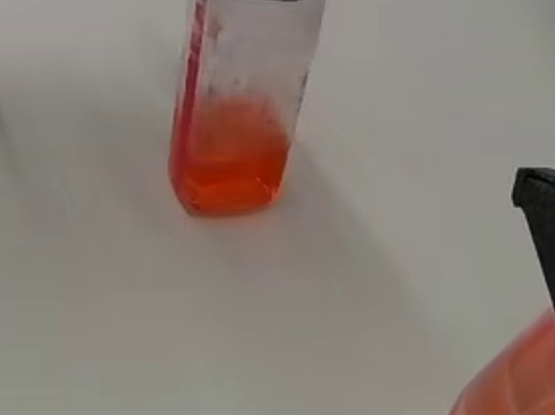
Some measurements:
The distance from the camera to the point at <244, 86> is thirty-five centimetres.
The estimated depth of the point at <36, 244> from the camera is thirty-six centimetres.
The Euclidean distance from the point at <372, 272> to the point at <244, 86> measures twelve centimetres.
From the look of it, the point at <6, 162> is thirty-nine centimetres from the camera.
From where the picture was taken, the point at <230, 118> is about thirty-six centimetres away.
